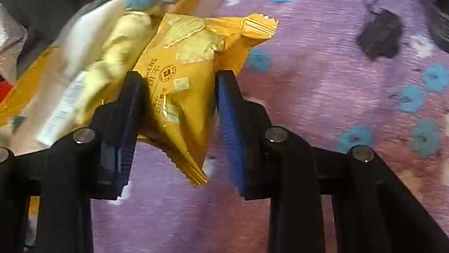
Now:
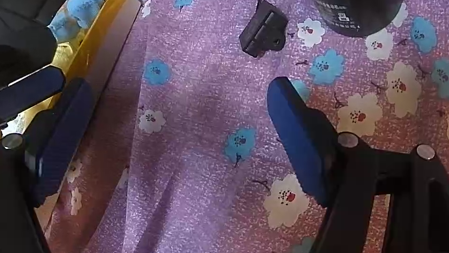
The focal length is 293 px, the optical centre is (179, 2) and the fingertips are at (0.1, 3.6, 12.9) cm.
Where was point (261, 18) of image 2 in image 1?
[383, 22]
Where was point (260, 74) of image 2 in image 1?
[373, 77]
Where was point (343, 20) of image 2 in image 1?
out of view
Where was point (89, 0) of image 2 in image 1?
out of view
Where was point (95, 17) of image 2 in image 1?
out of view
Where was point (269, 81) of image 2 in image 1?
[383, 84]
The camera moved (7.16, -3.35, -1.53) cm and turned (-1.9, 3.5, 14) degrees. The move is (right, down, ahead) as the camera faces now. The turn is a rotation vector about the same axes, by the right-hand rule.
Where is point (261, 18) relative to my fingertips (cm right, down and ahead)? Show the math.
In image 1: (383, 22)
Lens distortion: too large to triangulate
Estimated depth ≈ 18.3 cm
Right of the camera = (x - centre x) × depth / focal length = (261 - 179) × 18.3 / 293 = 5.1 cm
Down from the camera = (y - centre y) × depth / focal length = (18 - 2) × 18.3 / 293 = 1.0 cm
From the fingertips = (right, down, depth) - fingertips = (5.1, 1.0, 18.3) - (0.1, 3.6, 12.9) = (5.0, -2.6, 5.4) cm
Between the fingers? no
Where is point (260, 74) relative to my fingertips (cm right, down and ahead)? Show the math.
In image 1: (373, 77)
Lens distortion: too large to triangulate
Estimated depth ≈ 17.8 cm
Right of the camera ≈ 5.2 cm
Down from the camera ≈ 4.6 cm
From the fingertips = (right, down, depth) - fingertips = (5.2, 4.6, 17.8) - (0.1, 3.6, 12.9) = (5.1, 1.0, 4.9) cm
Between the fingers? no
